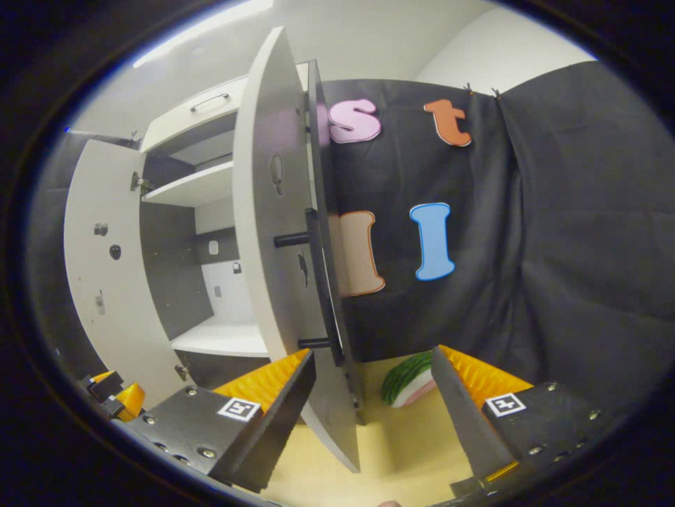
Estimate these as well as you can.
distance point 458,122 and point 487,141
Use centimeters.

Around 14.8 centimeters

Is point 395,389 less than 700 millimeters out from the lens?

Yes

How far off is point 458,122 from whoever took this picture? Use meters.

Around 0.648 meters

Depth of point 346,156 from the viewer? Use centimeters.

Around 69.7 centimeters

